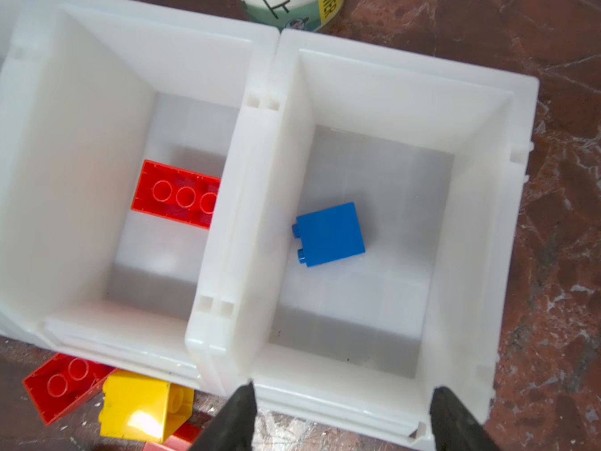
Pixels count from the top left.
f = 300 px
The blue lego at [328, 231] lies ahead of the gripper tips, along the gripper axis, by 10.9 cm.
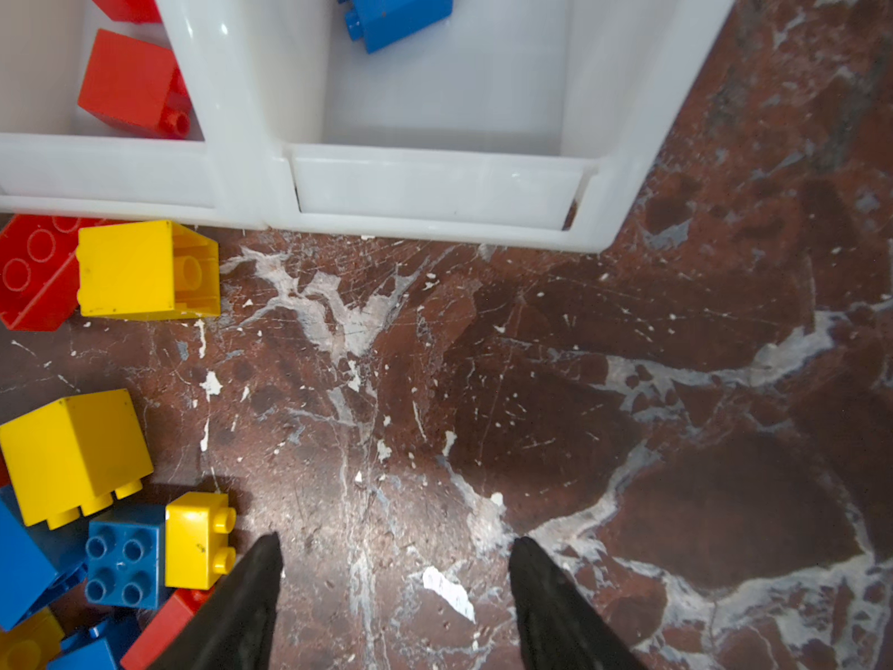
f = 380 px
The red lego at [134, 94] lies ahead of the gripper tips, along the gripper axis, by 11.8 cm.
